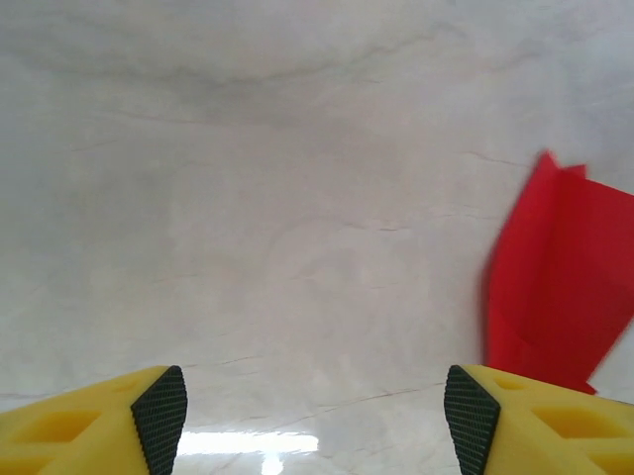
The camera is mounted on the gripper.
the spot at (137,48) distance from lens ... 13.1 centimetres
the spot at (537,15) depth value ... 21.1 centimetres
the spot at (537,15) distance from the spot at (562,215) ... 11.2 centimetres
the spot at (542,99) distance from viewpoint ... 21.9 centimetres
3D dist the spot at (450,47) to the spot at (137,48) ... 14.2 centimetres
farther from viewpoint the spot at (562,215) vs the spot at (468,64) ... the spot at (562,215)
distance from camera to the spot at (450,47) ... 18.8 centimetres
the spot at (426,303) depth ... 19.4 centimetres
